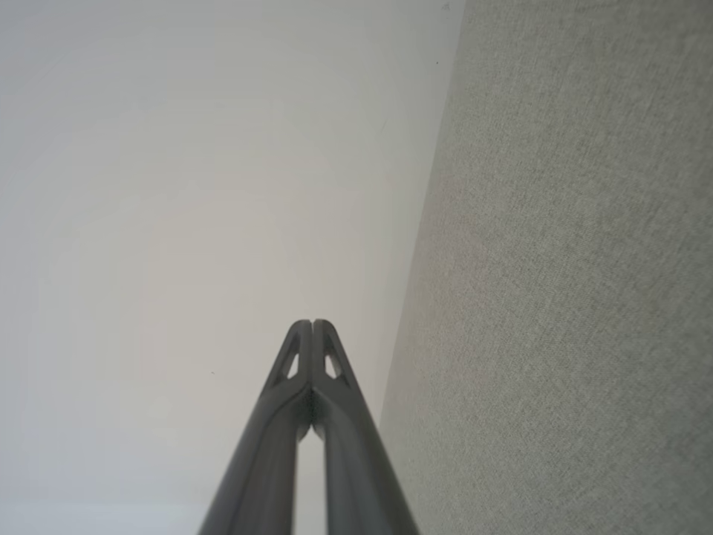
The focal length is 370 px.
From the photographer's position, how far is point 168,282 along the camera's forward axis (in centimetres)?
57.0

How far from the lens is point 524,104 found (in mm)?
221

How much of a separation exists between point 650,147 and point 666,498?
12.7 centimetres

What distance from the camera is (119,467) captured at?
72.0 centimetres

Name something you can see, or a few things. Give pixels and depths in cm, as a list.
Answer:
- pale wall (93, 224): 50.2 cm
- table (613, 259): 16.2 cm

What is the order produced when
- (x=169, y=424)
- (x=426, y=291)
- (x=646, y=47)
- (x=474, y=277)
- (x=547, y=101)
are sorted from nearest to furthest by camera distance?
(x=646, y=47), (x=547, y=101), (x=474, y=277), (x=426, y=291), (x=169, y=424)

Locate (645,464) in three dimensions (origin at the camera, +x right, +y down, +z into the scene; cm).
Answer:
(10.8, 7.4, 14.9)

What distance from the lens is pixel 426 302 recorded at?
365mm

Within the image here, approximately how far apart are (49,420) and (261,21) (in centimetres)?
79.0

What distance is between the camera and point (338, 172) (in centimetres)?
53.9

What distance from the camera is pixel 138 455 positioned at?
718 millimetres

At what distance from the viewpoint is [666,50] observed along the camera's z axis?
0.14 metres

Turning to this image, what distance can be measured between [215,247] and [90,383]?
369 mm

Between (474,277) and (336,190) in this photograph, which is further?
(336,190)

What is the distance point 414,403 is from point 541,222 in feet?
0.82

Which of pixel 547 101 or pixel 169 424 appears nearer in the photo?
pixel 547 101

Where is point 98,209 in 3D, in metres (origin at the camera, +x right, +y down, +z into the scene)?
(-0.377, -0.086, 0.495)

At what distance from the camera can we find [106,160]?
1.540ft
